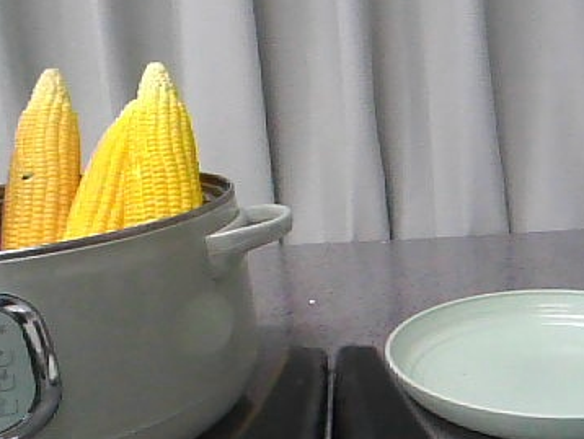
[request] Along the gripper's forward direction, how far do the fingertips have left to the pale green plate @ (573, 368)?
A) 12.9 inches
B) 6.3 inches
[reply] A) 12.9 inches
[request] Along the gripper's forward direction, how far do the fingertips have left to the pot @ (15, 376)?
A) 8.4 inches
B) 1.3 inches
C) 2.5 inches
D) 4.5 inches
[reply] A) 8.4 inches
[request] gripper to the pot @ (15, 376): go left or go right?
A) right
B) left
[reply] B) left
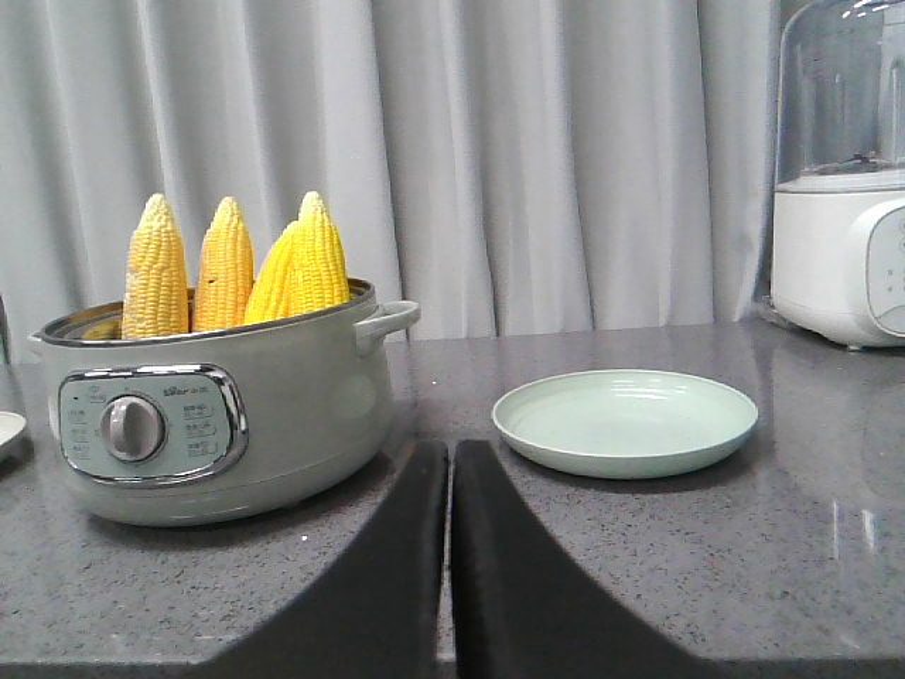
[request] Along the gripper's forward direction, how far do the fingertips have left to the pot @ (218, 425)?
A) 6.9 inches
B) 16.8 inches
C) 4.4 inches
D) 10.7 inches
[reply] D) 10.7 inches
[request] gripper to the pot @ (218, 425): go left or go right?
A) left
B) right
[reply] A) left
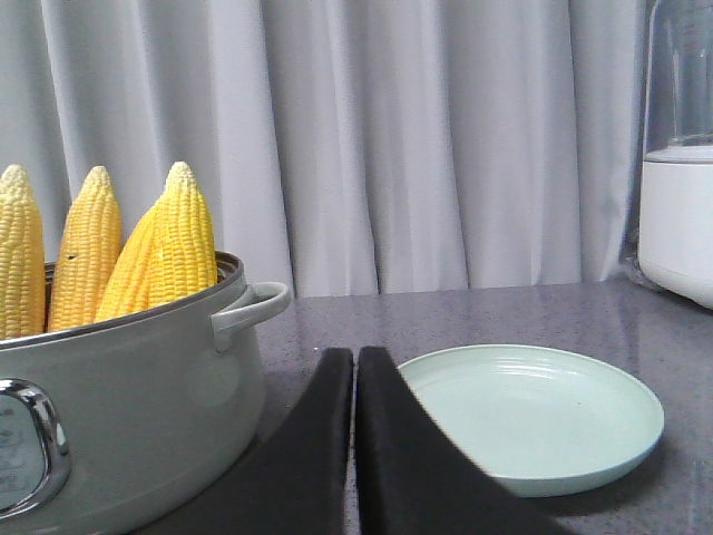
[request] Along the gripper's forward direction, how far do the fingertips have left to the corn @ (90, 245)?
A) 5.8 inches
B) 12.4 inches
[reply] B) 12.4 inches
[request] gripper to the pot @ (127, 411): go left or go right?
A) right
B) left
[reply] B) left
